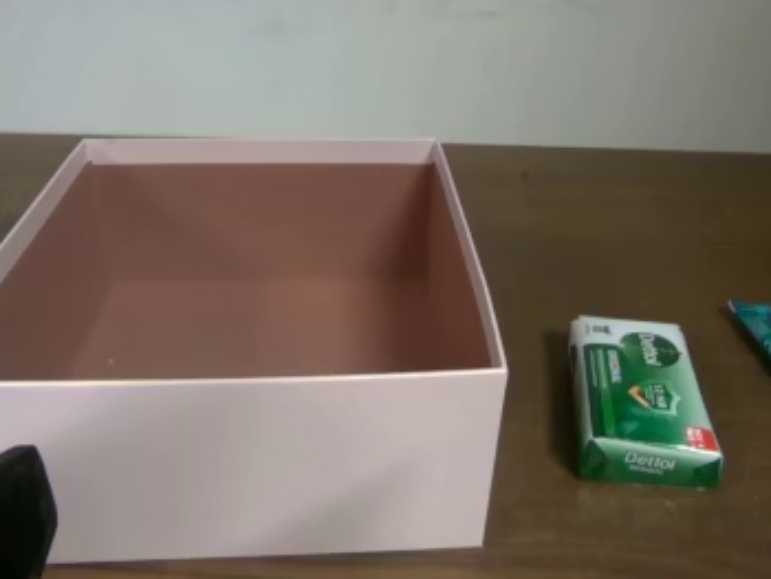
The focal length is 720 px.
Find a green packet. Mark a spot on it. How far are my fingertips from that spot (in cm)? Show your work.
Where the fingertips would meet: pixel (393, 487), depth ≈ 9.5 cm
Green packet: pixel (644, 421), depth ≈ 30.4 cm
Forward = object depth − fingertip depth = 30.4 − 9.5 = 20.9 cm
Right of the fingertips ≈ 10.7 cm
Down from the fingertips ≈ 4.9 cm
Distance = √(forward² + right² + down²) = √(20.9² + 10.7² + 4.9²) = 24.0 cm
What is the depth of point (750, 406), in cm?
35.3
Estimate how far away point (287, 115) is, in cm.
61.9
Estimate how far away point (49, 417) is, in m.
0.23
